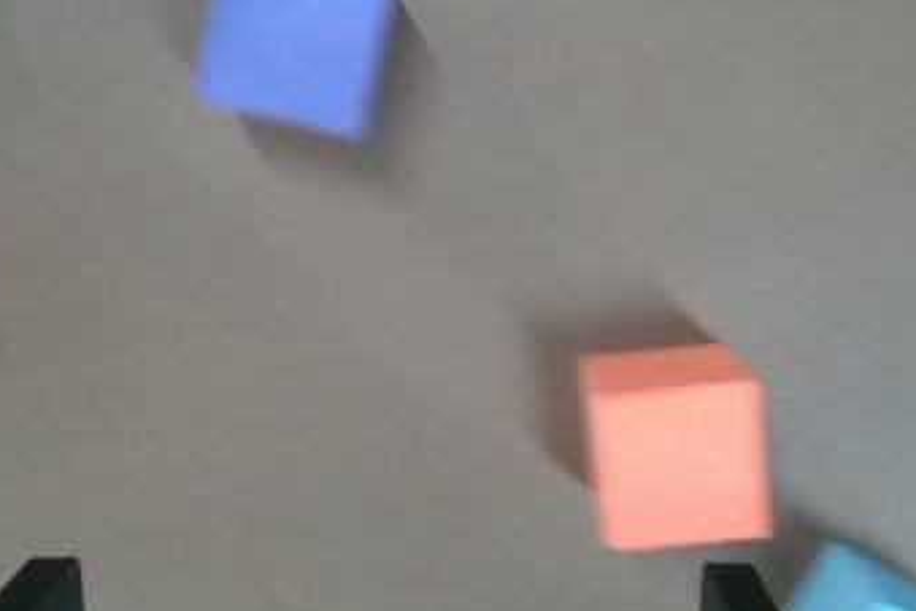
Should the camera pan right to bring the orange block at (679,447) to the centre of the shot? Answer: yes
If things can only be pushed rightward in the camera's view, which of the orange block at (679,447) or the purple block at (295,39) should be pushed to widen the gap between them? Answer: the orange block
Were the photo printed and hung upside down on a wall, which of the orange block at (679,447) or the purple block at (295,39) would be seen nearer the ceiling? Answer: the orange block
